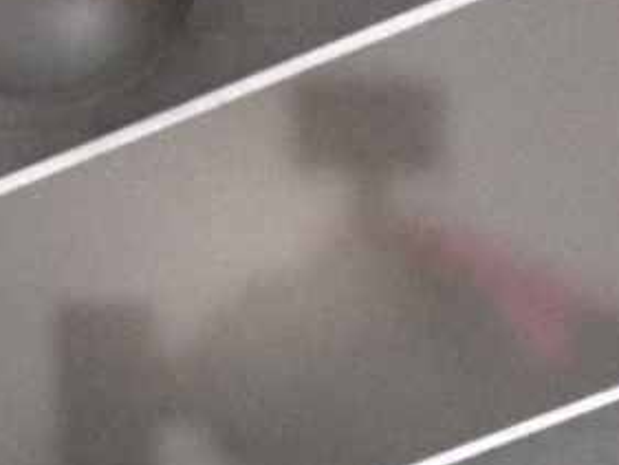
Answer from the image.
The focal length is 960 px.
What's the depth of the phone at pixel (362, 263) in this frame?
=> Around 15cm.
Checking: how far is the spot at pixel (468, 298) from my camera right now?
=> Around 15cm.
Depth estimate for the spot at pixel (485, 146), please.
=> Around 15cm.
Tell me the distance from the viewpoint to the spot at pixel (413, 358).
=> Around 15cm.
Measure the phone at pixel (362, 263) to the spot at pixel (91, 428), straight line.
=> Around 5cm.
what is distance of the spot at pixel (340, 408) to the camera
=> Around 16cm.
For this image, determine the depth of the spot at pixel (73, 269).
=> Around 16cm.
